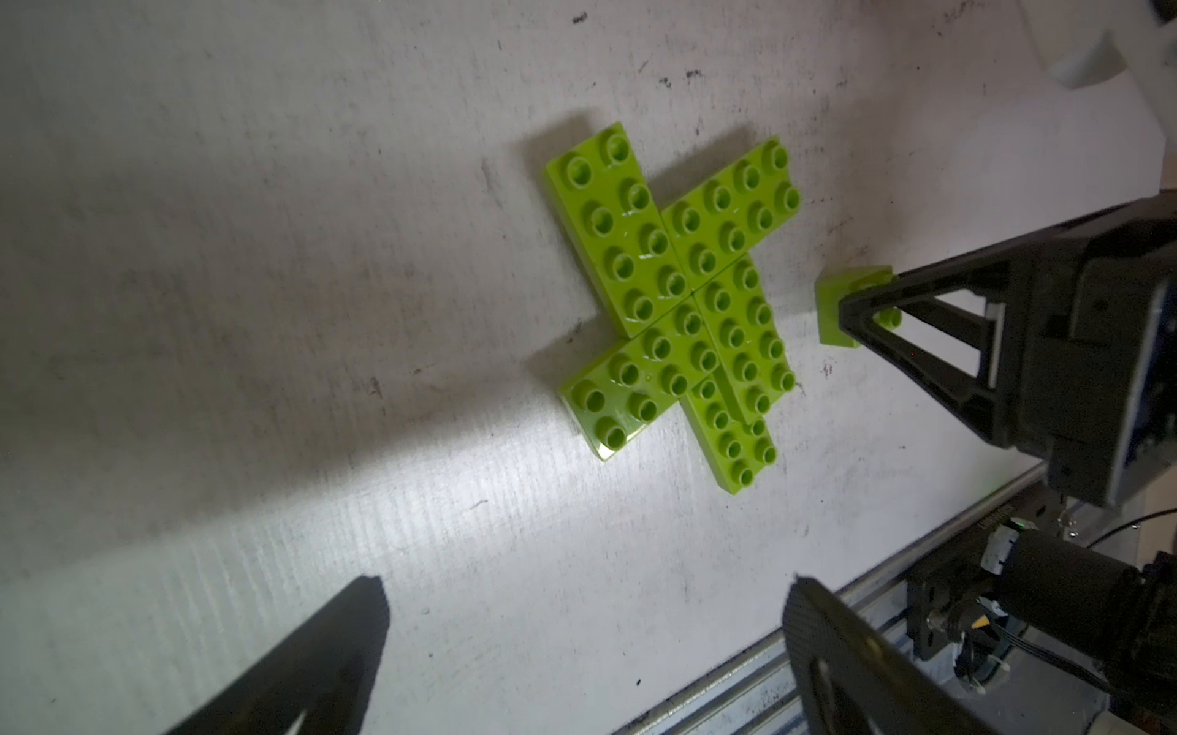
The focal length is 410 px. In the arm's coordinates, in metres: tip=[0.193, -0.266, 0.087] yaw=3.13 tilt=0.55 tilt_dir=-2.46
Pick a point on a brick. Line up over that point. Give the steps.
Brick: at (834, 305)
Going straight down, the gripper lands at: (505, 482)
Offset right in the image ≈ 0.160 m
Offset up in the image ≈ 0.064 m
Image right, in the arm's axes = (cos(yaw), sin(yaw)) = (cos(3.13), sin(3.13)) = (-1.000, 0.012)
Image up, in the arm's axes = (-sin(yaw), cos(yaw)) = (-0.012, -1.000)
Move = offset right * image right + offset up * image up = 0.160 * (-1.000, 0.012) + 0.064 * (-0.012, -1.000) = (-0.161, -0.062) m
New position = tip + move = (0.193, -0.266) + (-0.161, -0.062) = (0.032, -0.328) m
Length of the move = sqrt((-0.161)^2 + (-0.062)^2) = 0.173 m
Already lined up (within 0.02 m)? 0.173 >= 0.02, so no
